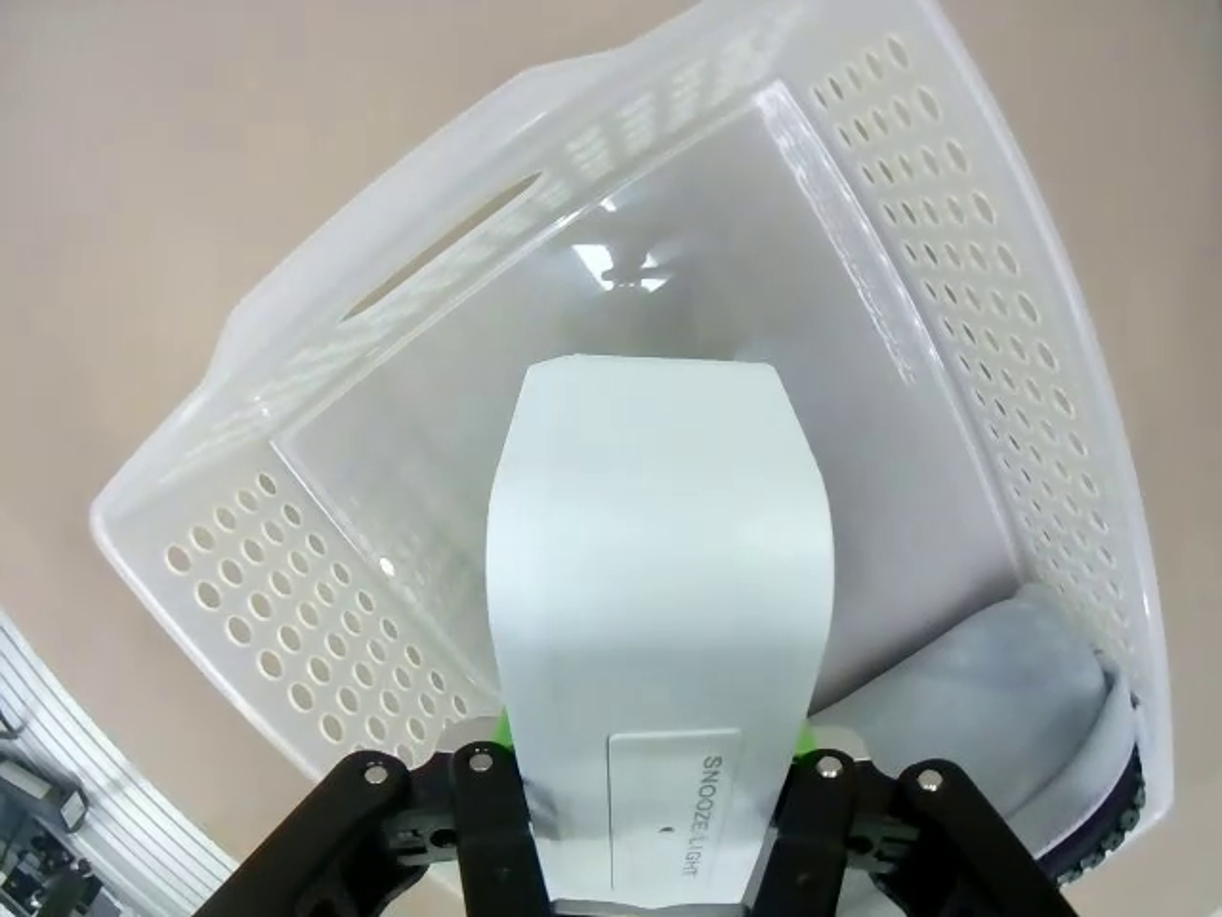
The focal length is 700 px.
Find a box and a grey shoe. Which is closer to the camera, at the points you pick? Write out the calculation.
Box: at (661, 572), depth ≈ 9.2 cm
Grey shoe: at (1032, 707), depth ≈ 18.1 cm
Compare the depths: 9.2 < 18.1
Answer: box
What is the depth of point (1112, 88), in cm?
14.3
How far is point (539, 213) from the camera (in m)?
0.176
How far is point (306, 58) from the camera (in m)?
0.171
